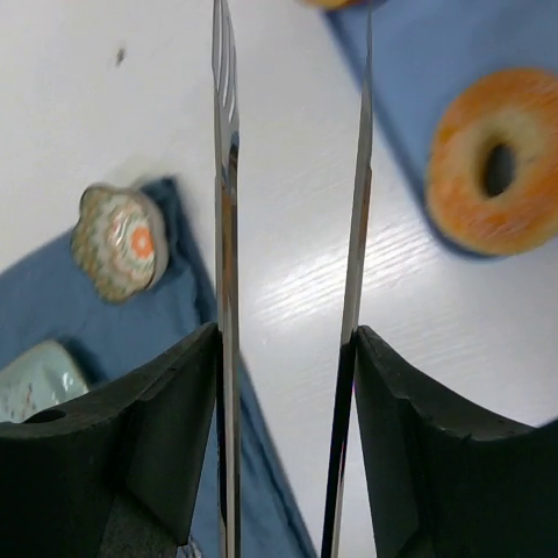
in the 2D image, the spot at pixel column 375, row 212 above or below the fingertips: above
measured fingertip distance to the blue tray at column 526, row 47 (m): 0.221
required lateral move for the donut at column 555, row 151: right
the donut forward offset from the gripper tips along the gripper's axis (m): 0.107
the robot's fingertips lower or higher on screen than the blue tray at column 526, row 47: lower
